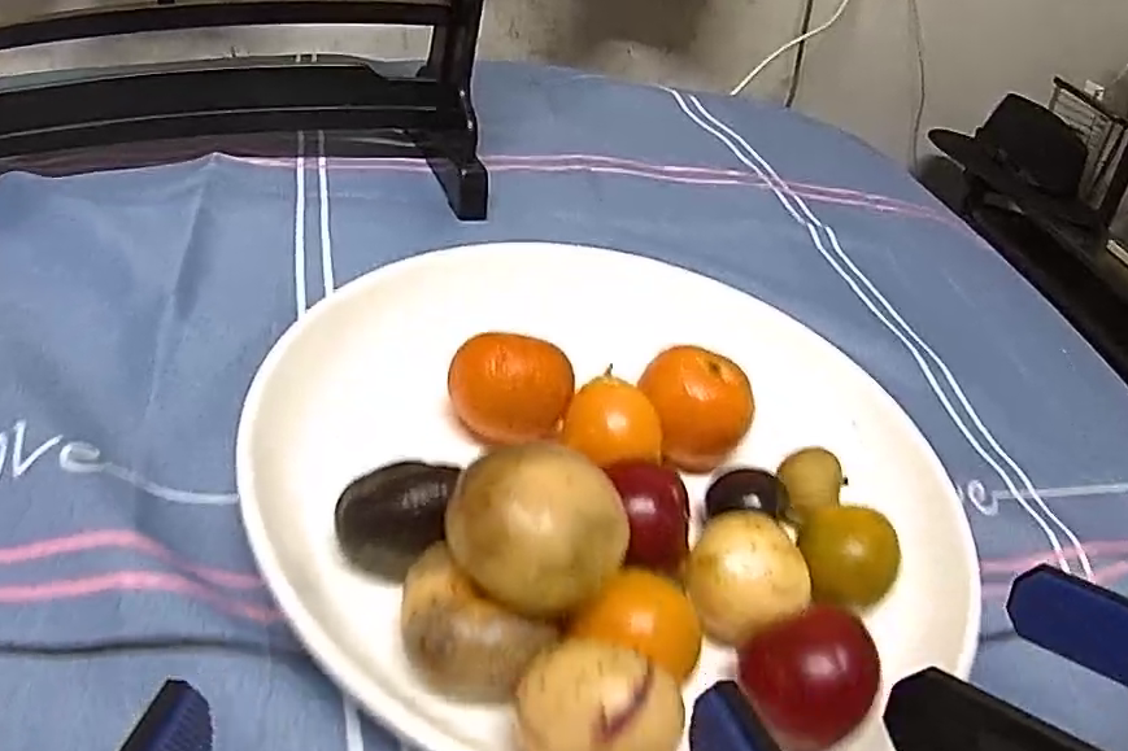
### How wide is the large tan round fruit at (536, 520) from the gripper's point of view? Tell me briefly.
Around 1.6 in, I'd say.

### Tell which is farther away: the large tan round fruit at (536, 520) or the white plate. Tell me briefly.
Looks like the white plate.

